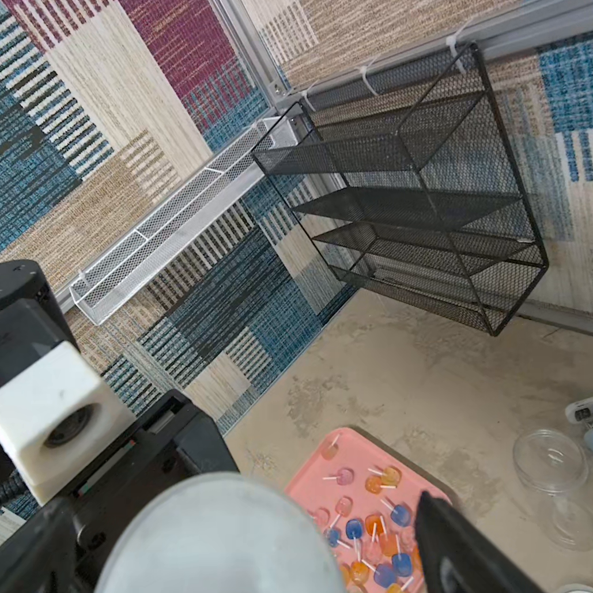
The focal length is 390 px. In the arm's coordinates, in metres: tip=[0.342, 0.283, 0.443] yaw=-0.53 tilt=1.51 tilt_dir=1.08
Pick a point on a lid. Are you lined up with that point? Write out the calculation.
Lid: at (215, 568)
Going straight down, the gripper lands at: (249, 526)
Error right in the picture ≈ -0.004 m
Error up in the picture ≈ -0.011 m
Picture right, in the arm's axes = (cos(yaw), sin(yaw)) = (cos(-0.53), sin(-0.53)) = (0.863, -0.506)
Picture up, in the arm's axes = (-sin(yaw), cos(yaw)) = (0.506, 0.863)
Move = error right * picture right + error up * picture up = -0.004 * (0.863, -0.506) + (-0.011) * (0.506, 0.863) = (-0.009, -0.007) m
Goal = tip + move = (0.342, 0.283) + (-0.009, -0.007) = (0.333, 0.276) m
Distance to move = sqrt((-0.009)^2 + (-0.007)^2) = 0.011 m
Lined up (within 0.02 m)? 0.011 < 0.02, so yes
